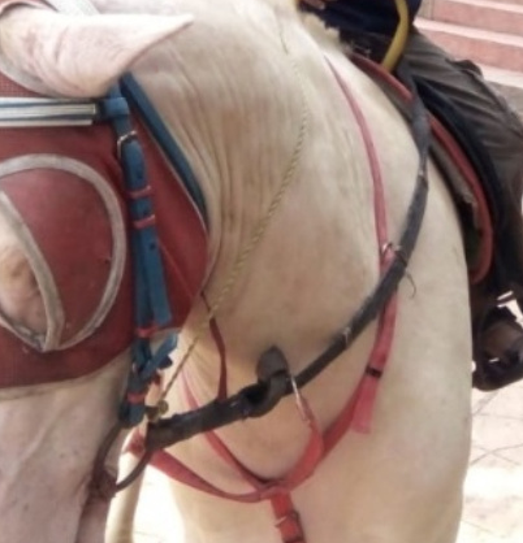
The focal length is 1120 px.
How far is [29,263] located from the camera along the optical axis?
112 centimetres

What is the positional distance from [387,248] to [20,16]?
0.80m

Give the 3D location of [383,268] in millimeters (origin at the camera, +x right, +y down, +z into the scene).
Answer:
(191, -5, 1755)

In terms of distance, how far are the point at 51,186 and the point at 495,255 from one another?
5.31ft

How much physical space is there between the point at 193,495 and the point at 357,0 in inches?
41.6

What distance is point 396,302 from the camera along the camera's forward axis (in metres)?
1.82

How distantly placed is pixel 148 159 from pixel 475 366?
1.85 metres

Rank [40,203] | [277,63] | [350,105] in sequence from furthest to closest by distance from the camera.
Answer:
[350,105] → [277,63] → [40,203]

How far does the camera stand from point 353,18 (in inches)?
92.1

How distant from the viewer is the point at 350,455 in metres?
1.86

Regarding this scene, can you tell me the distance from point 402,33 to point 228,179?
0.94 meters

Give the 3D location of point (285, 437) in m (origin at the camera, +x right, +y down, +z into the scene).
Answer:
(0.04, 0.25, 1.78)

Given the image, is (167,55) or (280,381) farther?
(280,381)

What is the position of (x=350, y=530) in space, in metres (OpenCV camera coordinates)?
(0.15, 0.43, 1.93)

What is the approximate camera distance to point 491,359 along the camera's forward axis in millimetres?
2709

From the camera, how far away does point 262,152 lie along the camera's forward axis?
141 centimetres

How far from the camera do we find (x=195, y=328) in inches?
59.3

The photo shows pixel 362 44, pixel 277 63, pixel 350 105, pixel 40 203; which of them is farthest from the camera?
pixel 362 44

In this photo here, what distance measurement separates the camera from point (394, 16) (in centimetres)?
244

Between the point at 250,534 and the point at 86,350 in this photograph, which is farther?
the point at 250,534

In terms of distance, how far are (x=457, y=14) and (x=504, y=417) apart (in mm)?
7931

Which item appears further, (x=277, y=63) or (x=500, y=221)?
(x=500, y=221)

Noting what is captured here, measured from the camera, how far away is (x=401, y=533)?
193 cm
